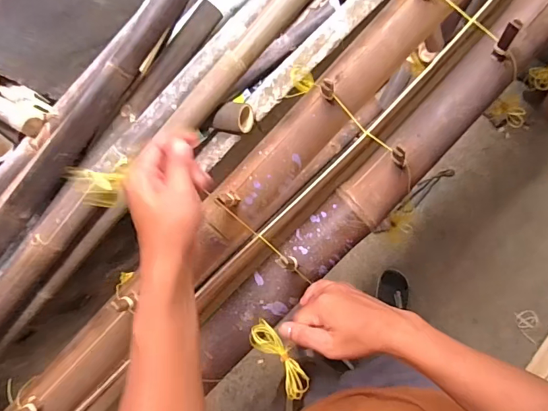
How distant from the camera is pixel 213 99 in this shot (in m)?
1.114

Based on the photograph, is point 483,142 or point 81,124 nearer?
point 81,124

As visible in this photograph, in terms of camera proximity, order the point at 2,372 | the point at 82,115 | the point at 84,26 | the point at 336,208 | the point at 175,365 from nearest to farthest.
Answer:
the point at 175,365 < the point at 336,208 < the point at 82,115 < the point at 84,26 < the point at 2,372

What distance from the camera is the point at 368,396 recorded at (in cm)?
57.8

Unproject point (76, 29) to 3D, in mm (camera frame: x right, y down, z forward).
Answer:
(-566, -512, 1286)

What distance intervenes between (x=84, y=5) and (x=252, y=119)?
1.888 feet

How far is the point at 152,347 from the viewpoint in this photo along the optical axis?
0.383 metres

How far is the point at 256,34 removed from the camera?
3.560 feet

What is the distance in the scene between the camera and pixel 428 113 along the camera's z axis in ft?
1.679

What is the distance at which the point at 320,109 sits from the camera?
550mm

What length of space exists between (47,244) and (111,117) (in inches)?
14.20

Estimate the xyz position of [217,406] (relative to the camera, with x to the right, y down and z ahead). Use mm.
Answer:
(-196, 725, 1514)

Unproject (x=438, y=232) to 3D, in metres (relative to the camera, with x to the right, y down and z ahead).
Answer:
(0.597, 0.098, 1.435)

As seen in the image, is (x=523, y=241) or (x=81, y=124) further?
(x=523, y=241)

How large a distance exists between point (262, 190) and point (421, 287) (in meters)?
1.098

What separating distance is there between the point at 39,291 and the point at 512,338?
1.432 m

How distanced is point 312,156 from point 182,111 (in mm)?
644

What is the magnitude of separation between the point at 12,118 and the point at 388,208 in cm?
113.0

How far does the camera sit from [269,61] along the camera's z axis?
5.746 ft

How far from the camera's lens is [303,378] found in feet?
1.574

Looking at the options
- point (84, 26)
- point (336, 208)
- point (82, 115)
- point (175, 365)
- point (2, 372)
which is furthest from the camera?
point (2, 372)

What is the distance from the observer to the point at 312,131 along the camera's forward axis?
0.558 metres

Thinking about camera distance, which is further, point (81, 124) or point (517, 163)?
point (517, 163)
